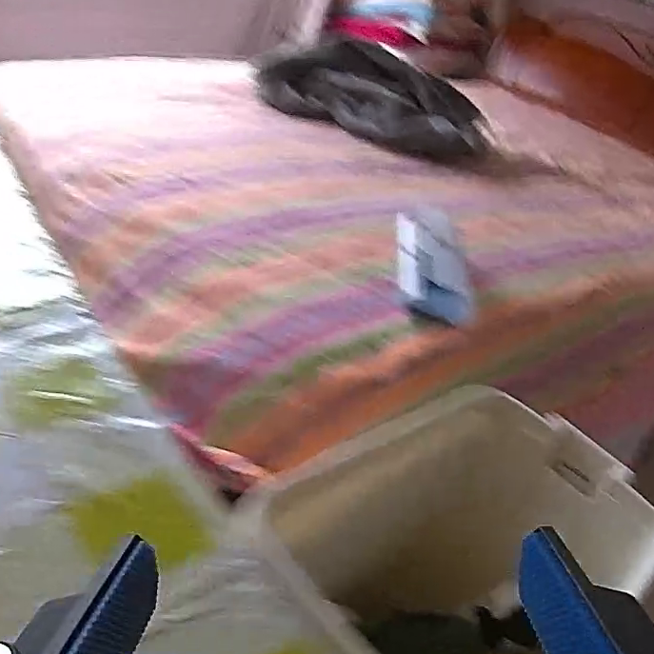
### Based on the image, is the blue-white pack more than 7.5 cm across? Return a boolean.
False

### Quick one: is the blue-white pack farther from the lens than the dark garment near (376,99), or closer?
Closer.

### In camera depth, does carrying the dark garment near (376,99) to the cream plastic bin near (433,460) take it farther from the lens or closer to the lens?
Closer.

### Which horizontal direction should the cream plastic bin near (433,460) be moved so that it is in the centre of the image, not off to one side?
Left.

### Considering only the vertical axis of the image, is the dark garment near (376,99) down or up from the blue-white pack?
Up.

